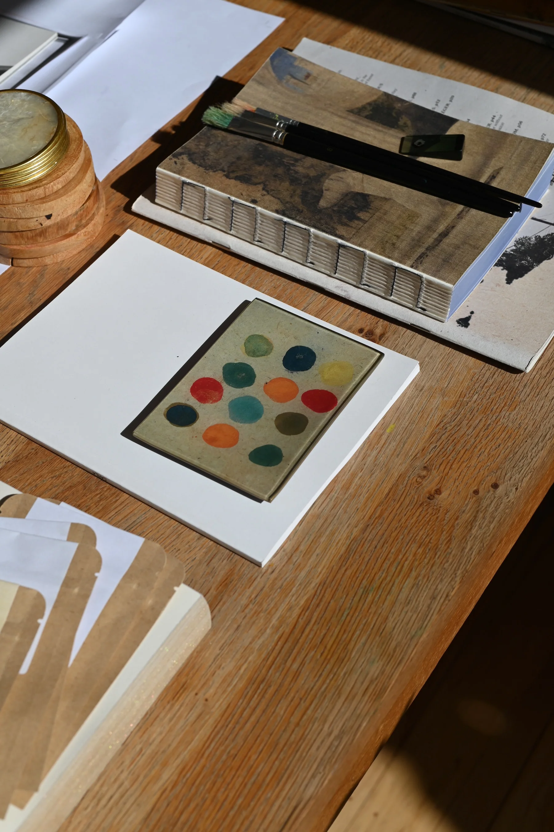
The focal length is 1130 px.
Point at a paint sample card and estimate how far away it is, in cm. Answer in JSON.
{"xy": [256, 399], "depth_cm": 56.1}
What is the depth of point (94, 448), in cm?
55.1
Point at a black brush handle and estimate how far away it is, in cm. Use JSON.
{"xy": [405, 161], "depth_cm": 62.3}
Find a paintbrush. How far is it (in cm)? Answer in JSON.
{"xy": [377, 156], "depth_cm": 62.8}
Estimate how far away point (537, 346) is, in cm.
59.0
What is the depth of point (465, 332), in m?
0.60
